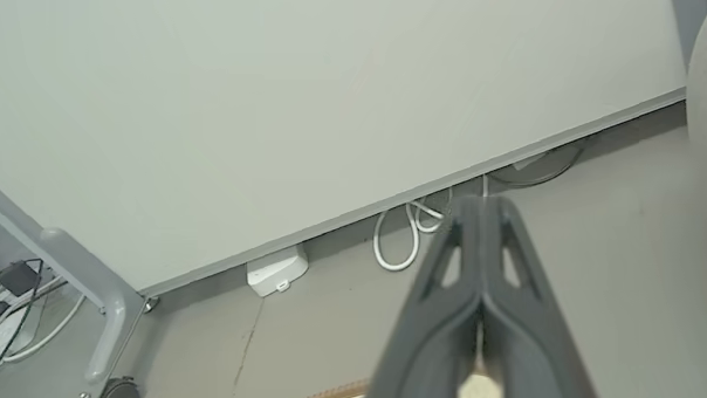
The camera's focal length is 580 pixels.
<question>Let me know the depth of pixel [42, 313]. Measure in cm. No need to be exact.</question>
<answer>That's 134 cm.</answer>
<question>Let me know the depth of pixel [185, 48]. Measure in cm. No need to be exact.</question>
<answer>That's 74 cm.</answer>
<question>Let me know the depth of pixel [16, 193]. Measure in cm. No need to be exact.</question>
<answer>That's 91 cm.</answer>
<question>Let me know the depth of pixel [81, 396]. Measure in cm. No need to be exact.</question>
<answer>That's 95 cm.</answer>
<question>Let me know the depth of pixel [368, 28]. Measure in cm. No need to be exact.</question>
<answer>That's 70 cm.</answer>
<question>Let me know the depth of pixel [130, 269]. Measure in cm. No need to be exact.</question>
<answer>That's 100 cm.</answer>
